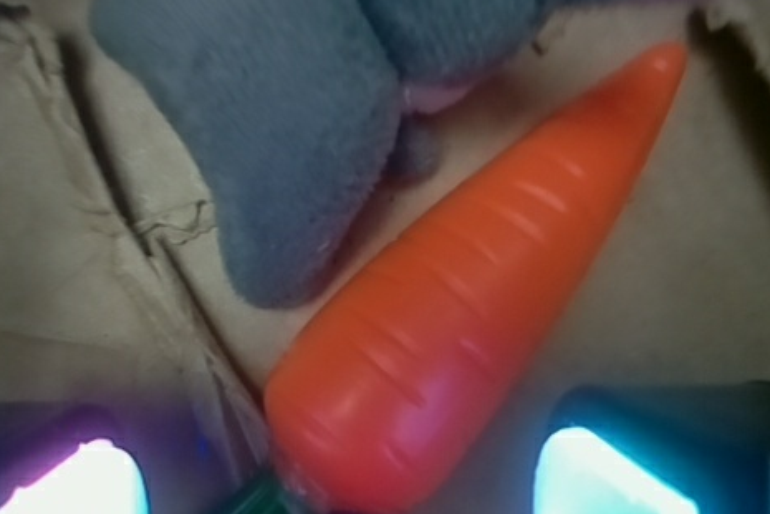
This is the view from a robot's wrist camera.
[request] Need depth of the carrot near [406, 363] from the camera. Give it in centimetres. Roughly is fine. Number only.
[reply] 7
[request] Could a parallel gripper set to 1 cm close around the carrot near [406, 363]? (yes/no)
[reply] no
